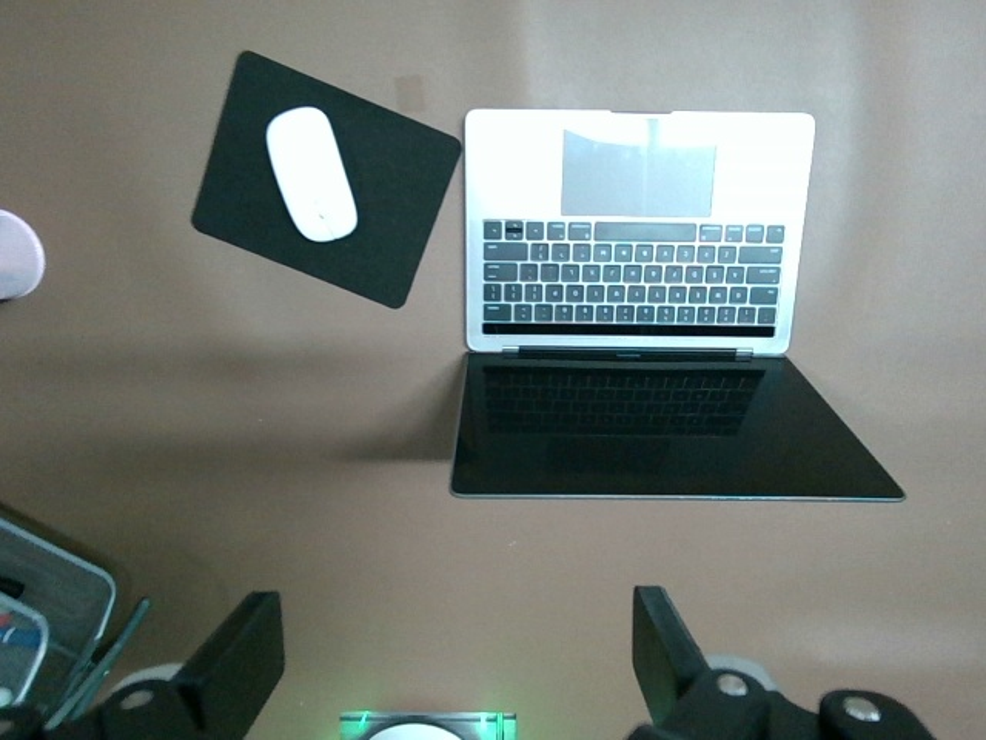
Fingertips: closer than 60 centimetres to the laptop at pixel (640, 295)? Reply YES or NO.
YES.
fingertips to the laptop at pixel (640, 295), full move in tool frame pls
14.0 centimetres to the right; 10.3 centimetres up; 39.6 centimetres forward.
